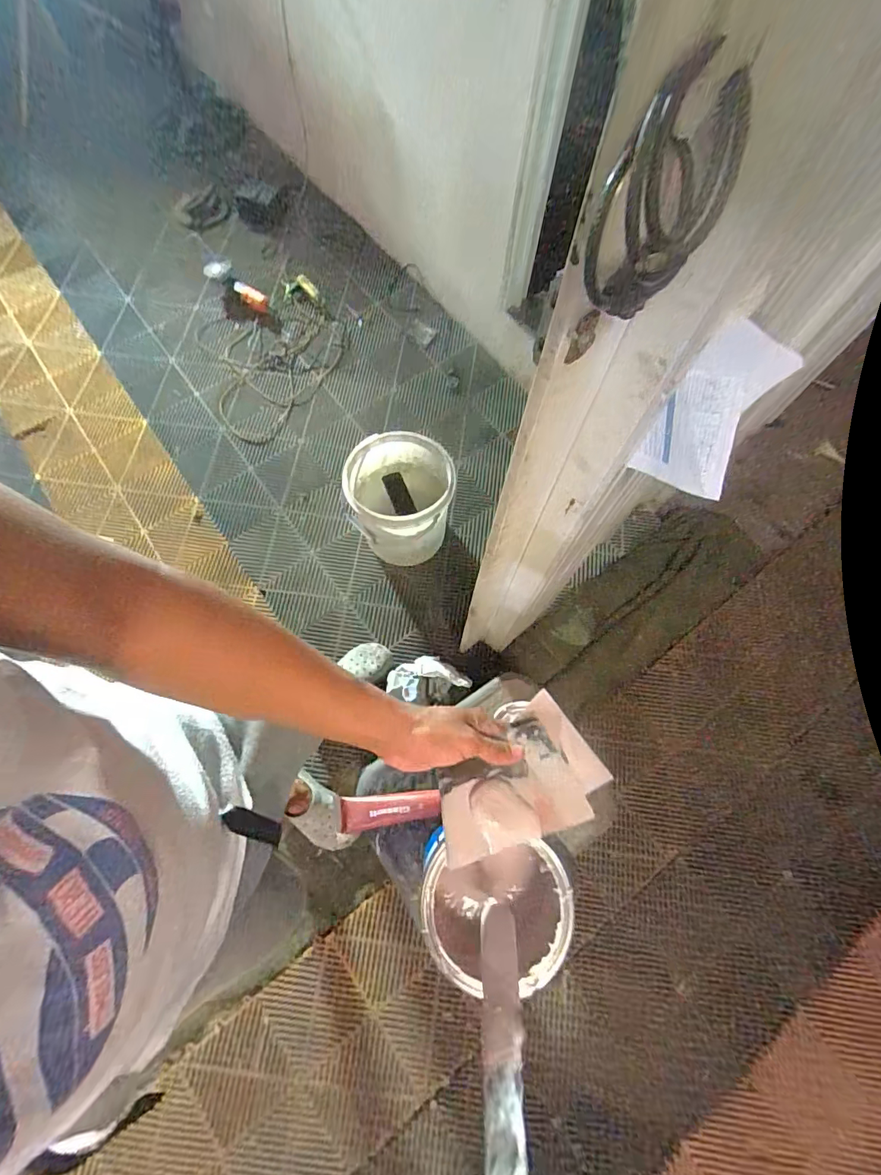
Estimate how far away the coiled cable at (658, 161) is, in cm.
28.0
